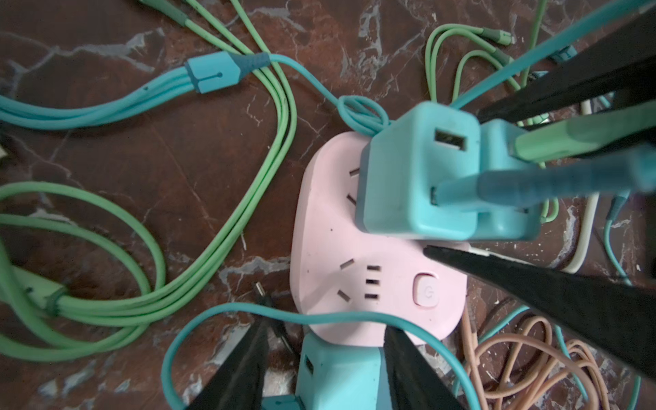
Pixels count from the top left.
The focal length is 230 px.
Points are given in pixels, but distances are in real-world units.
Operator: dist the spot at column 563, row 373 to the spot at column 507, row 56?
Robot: ~24.2 centimeters.
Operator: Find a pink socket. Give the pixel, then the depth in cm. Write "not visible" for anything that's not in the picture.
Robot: column 372, row 277, 11.2 centimeters
